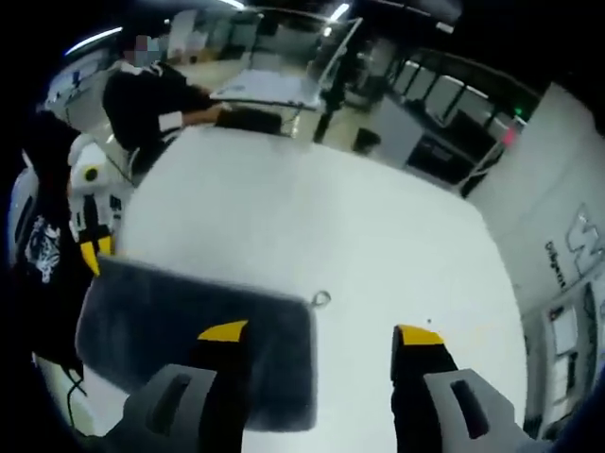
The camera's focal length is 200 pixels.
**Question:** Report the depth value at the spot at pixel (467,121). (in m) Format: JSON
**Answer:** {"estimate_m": 2.278}

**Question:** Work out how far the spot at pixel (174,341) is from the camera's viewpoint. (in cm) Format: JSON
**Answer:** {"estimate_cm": 18.0}

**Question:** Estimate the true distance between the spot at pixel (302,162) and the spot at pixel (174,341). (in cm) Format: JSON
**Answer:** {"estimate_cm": 44.0}

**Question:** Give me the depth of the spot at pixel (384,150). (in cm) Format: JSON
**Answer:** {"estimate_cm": 225.8}

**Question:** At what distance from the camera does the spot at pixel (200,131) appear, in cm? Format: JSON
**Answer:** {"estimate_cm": 42.9}

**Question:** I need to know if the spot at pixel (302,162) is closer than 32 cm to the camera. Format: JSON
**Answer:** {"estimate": false}

